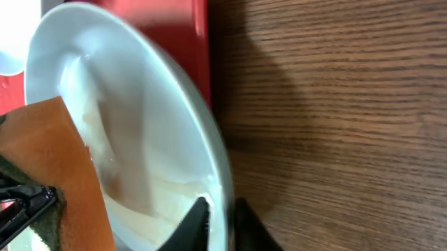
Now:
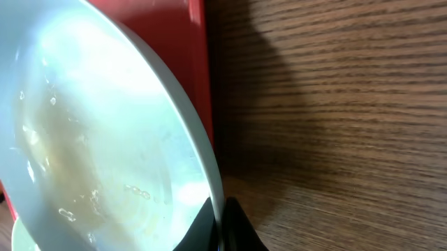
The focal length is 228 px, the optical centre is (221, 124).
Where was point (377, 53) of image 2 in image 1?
[343, 89]
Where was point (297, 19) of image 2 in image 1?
[282, 59]
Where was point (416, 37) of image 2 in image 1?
[369, 81]
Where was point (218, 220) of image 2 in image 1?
on the gripper
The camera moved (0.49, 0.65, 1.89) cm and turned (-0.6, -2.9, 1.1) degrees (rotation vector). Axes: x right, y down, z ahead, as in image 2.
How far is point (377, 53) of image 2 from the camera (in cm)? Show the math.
Same point in image 1: (343, 89)
Lens distortion: small
Corrected for the turn = (343, 89) rotated by (0.6, 2.9, -1.1) degrees = (358, 83)
Parallax in y = 83 - 53 = 30 px
Pixels from centre = 83 - 124 = -41 px
Depth = (focal length * move down - pixels from centre * move ahead) / parallax = (228 * 0.65 - (-41) * 1.89) / 30 = (148.2 - (-77.49)) / 30 = 225.69 / 30 = 7.5 cm
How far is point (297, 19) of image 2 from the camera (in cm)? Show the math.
Same point in image 1: (282, 59)
Lens distortion: small
Corrected for the turn = (282, 59) rotated by (0.6, 2.9, -1.1) degrees = (293, 54)
Parallax in y = 54 - 19 = 35 px
Pixels from centre = 54 - 124 = -70 px
Depth = (focal length * move down - pixels from centre * move ahead) / parallax = (228 * 0.65 - (-70) * 1.89) / 35 = (148.2 - (-132.3)) / 35 = 280.5 / 35 = 8.0 cm
